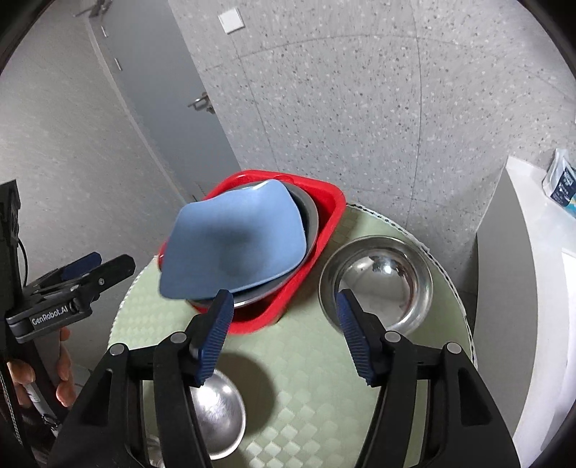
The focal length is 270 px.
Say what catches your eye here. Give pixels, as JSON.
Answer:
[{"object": "large steel bowl", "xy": [310, 220]}]

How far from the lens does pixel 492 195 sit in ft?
2.174

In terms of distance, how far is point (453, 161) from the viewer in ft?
2.197

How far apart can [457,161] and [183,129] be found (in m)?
1.338

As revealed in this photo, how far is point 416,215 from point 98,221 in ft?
5.703

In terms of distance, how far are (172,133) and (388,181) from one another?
1231 millimetres

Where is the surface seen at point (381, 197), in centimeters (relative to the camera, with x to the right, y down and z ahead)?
(36.0, -19.3, 93.0)

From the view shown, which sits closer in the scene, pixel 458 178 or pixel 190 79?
pixel 458 178

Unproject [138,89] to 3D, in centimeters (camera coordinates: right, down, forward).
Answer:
(-88.1, -93.0, 111.2)

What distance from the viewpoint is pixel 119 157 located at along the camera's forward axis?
1.286 metres

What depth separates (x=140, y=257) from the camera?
1652 mm

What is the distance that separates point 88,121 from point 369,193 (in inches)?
61.20

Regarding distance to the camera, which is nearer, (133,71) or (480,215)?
(480,215)

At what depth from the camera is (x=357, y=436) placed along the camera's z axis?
0.205 metres

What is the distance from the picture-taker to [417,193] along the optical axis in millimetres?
834

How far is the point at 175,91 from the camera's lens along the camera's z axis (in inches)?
41.33

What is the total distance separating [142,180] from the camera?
1.492 metres
